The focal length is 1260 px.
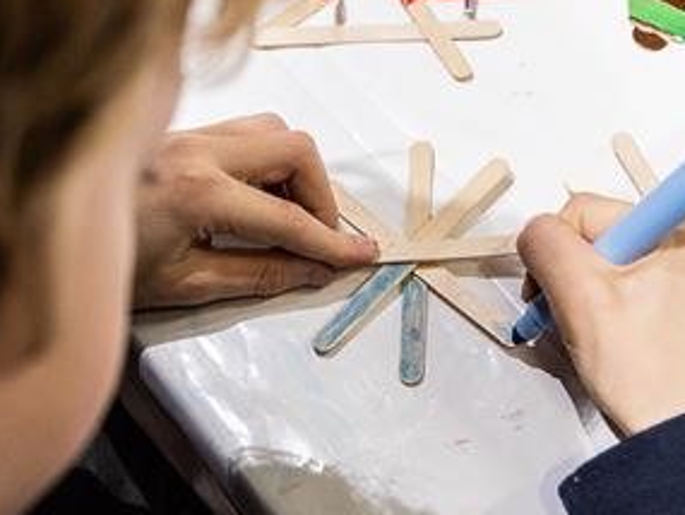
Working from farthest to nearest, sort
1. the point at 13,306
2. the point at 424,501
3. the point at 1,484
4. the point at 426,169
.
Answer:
1. the point at 426,169
2. the point at 424,501
3. the point at 1,484
4. the point at 13,306

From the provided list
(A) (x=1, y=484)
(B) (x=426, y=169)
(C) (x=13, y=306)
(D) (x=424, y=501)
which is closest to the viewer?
(C) (x=13, y=306)

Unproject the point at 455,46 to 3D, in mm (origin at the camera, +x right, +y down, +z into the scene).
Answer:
(68, -126, 755)

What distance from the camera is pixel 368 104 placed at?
29.1 inches

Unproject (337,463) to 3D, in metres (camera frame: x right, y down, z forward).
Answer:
(0.00, 0.10, 0.61)

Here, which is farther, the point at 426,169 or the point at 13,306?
the point at 426,169

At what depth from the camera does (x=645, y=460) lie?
60cm

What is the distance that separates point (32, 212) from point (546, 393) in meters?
0.37

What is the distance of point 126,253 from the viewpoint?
1.37 ft

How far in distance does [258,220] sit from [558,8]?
0.26m

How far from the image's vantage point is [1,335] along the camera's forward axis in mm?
372

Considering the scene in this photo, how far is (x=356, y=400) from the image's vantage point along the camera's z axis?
0.63 meters

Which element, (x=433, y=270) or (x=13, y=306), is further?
(x=433, y=270)

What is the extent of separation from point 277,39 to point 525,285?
8.5 inches

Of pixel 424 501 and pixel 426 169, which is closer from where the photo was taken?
pixel 424 501

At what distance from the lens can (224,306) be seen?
66 centimetres

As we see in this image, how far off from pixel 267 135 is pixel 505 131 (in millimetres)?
146

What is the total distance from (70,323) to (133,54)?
103 millimetres

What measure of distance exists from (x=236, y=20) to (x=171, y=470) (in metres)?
0.65

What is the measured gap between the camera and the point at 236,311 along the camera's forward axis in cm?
66

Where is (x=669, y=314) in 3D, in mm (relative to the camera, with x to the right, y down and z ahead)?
(163, 28, 636)

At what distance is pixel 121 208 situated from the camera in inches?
15.6

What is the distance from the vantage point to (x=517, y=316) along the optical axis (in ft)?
2.19
